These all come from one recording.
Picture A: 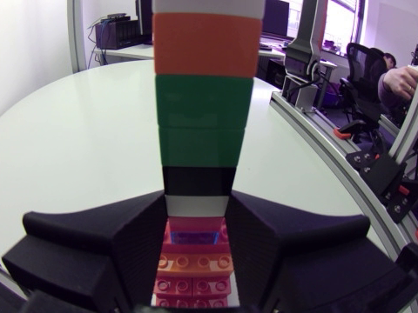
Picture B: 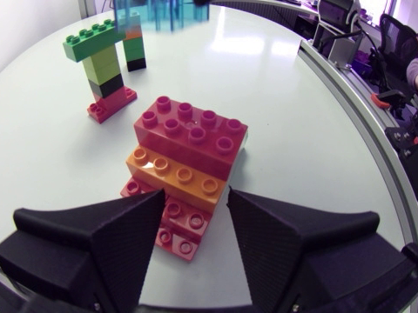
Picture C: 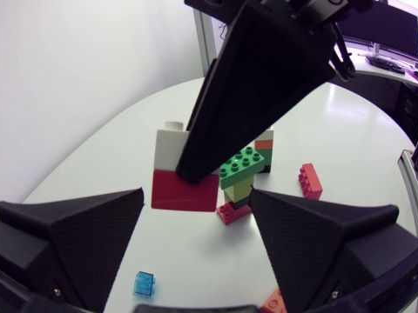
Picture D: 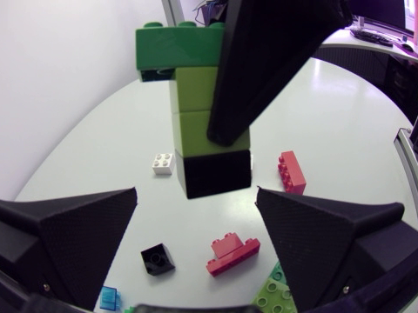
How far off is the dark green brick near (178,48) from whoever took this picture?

Estimated at 7.1 cm.

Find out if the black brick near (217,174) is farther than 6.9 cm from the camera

Yes

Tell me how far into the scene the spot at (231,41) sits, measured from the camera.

About 6.4 cm from the camera.

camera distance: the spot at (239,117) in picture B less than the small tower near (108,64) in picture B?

No

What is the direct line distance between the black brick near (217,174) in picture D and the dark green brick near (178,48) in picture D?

I'd say 5.6 cm.

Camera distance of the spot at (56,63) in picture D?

Around 43.4 cm.

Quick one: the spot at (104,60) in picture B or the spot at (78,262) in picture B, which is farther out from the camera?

Farther: the spot at (104,60) in picture B

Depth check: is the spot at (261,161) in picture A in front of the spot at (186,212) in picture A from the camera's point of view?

No

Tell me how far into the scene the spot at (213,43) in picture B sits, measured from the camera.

The camera is 36.1 cm from the spot at (213,43) in picture B.

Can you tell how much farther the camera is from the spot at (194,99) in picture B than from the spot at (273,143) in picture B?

3.3 cm, approximately.

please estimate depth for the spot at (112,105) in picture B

Estimated at 21.1 cm.

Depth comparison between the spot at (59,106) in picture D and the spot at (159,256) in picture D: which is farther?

The spot at (59,106) in picture D, it's more distant.

